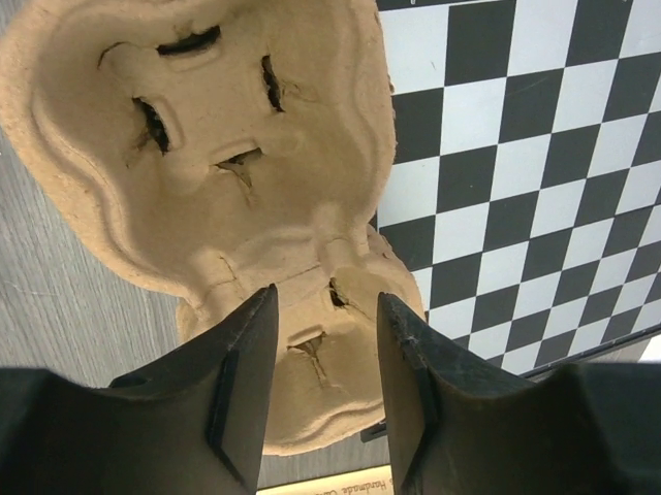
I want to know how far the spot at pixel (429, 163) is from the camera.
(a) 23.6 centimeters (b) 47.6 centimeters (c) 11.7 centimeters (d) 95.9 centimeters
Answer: (a)
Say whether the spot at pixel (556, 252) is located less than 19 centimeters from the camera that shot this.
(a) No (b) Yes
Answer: (a)
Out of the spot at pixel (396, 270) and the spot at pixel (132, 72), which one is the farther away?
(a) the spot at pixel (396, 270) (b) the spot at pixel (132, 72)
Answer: (a)
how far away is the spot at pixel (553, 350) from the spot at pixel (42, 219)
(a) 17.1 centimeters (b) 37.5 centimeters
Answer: (b)
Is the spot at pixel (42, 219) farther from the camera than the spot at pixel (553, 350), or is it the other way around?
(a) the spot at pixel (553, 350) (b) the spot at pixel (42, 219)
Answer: (a)
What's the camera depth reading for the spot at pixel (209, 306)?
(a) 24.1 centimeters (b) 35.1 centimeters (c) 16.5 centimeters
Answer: (c)
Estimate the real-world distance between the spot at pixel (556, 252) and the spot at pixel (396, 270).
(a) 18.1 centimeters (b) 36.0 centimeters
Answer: (a)
